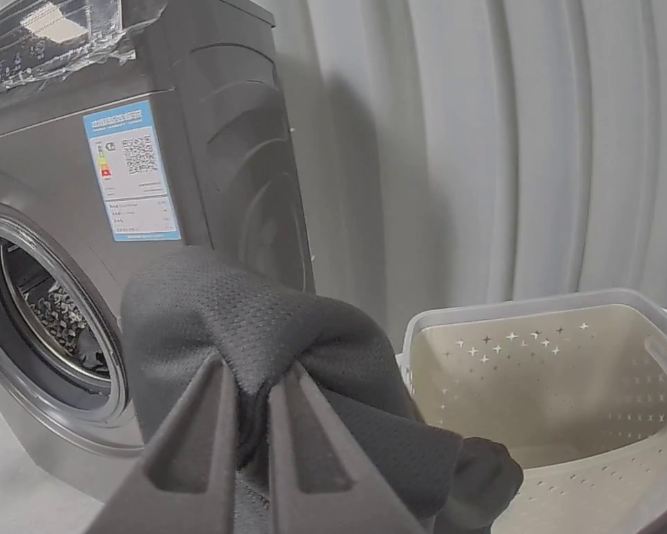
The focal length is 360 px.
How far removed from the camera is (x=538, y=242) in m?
0.828

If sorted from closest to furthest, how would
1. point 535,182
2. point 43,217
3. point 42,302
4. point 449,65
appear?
1. point 43,217
2. point 42,302
3. point 449,65
4. point 535,182

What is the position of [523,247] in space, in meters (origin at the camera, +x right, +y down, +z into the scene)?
(0.455, -0.027, 0.849)

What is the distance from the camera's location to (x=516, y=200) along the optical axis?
0.790 meters

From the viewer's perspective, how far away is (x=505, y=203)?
0.766m

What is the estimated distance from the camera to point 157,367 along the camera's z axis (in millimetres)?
107

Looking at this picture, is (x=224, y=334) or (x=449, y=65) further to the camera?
(x=449, y=65)

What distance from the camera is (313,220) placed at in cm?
81.5

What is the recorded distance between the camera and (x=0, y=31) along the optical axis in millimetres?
183

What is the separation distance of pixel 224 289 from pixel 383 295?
0.805m

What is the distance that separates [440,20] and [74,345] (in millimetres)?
958

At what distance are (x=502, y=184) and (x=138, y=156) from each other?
72.2cm

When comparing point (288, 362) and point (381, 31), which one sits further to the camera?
point (381, 31)

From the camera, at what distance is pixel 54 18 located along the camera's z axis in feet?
0.573

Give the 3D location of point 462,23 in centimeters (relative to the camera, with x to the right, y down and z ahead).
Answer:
(28.3, -45.4, 60.2)

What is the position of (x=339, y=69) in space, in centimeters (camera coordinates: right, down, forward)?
(2.7, -40.6, 68.2)

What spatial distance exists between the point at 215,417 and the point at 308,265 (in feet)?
1.990

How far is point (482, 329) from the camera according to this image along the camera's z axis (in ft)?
1.872

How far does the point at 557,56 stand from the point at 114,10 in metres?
0.794

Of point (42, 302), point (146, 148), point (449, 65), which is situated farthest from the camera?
point (449, 65)

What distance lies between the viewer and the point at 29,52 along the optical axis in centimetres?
18.6

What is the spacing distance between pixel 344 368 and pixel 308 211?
2.329ft

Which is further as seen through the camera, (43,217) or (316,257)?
(316,257)
